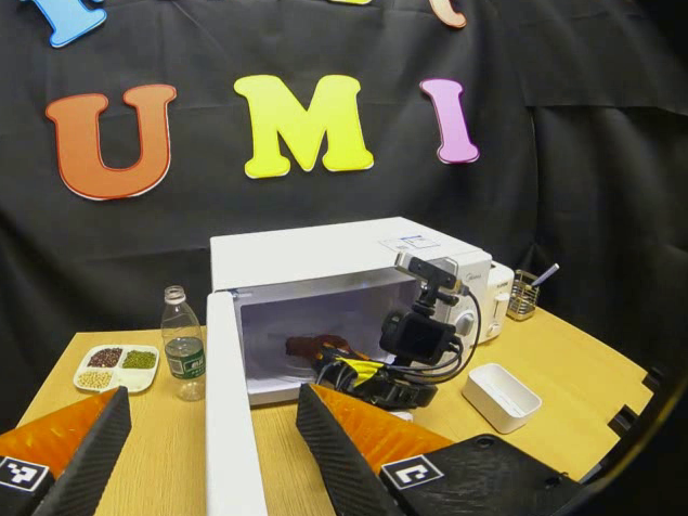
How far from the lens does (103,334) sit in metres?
0.621

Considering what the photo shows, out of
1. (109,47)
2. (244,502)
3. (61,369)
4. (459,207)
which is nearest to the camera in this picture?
(244,502)

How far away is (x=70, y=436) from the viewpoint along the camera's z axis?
0.075 m

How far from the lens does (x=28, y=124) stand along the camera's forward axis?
480 mm

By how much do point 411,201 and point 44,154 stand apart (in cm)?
96.3

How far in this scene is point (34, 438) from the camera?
65 millimetres

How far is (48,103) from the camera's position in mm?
496

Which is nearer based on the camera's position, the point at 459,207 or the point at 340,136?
the point at 340,136

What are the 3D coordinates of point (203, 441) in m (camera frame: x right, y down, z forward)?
(-0.173, 0.304, 0.402)

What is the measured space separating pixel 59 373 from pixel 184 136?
65.6 cm

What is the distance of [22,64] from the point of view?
1.385 feet

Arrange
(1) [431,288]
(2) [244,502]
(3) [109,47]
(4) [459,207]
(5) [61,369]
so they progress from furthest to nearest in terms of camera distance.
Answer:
(4) [459,207] > (3) [109,47] > (5) [61,369] > (1) [431,288] > (2) [244,502]

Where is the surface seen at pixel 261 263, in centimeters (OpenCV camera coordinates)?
(-11.2, 1.0, 46.3)

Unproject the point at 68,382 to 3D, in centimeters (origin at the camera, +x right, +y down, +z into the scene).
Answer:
(-46.8, 27.4, 44.1)

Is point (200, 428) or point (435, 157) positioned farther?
point (435, 157)

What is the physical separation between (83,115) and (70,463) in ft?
2.710

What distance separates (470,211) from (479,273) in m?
0.630

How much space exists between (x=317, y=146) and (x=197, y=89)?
0.342 meters

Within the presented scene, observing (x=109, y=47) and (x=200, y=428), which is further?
(x=109, y=47)

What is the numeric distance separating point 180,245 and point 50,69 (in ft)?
2.003

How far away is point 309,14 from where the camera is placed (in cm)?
75.2

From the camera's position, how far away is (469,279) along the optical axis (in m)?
0.493

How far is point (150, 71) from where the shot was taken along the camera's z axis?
2.003ft
